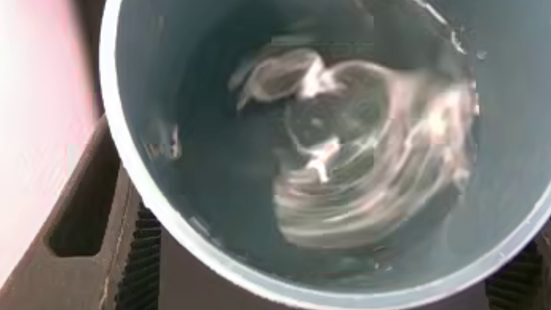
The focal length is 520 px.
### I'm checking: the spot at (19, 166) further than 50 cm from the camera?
No

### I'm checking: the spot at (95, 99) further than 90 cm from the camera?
No

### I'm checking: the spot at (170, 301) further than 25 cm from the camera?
Yes

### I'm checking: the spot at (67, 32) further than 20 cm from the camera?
Yes

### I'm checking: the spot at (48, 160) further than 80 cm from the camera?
No

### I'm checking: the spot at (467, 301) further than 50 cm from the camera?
No

